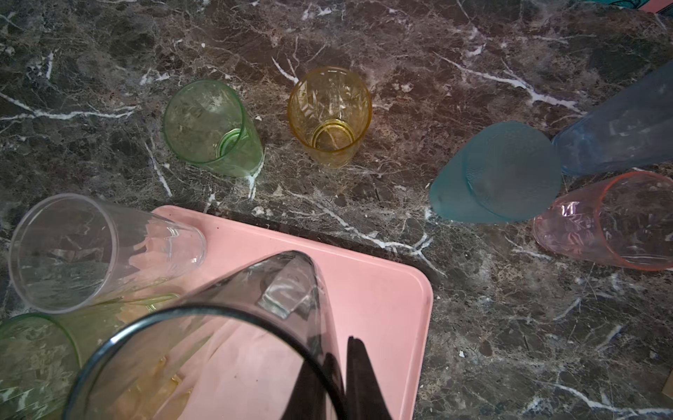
Q1. Depth reading at the spot at pixel [406, 128] (mm)? Roughly is fine. Number only.
A1. 322

Q2. Checking: how far is the spot at pixel [209, 98] from my camera right now (mm)? Roughly is fine. Number only.
A2. 262

Q3. What's the z-distance of the spot at pixel [535, 254] from the camera (mm)? Roughly is fine. Number only.
A3. 300

Q4. Assess if the spot at pixel [546, 149] is at a larger distance from the camera than the spot at pixel [95, 123]. True or false?
A4. False.

Q5. Tell me how much more distant the spot at pixel [611, 302] is than the spot at pixel [113, 268]. Report lengths in mm. Roughly is fine. Number only.
A5. 117

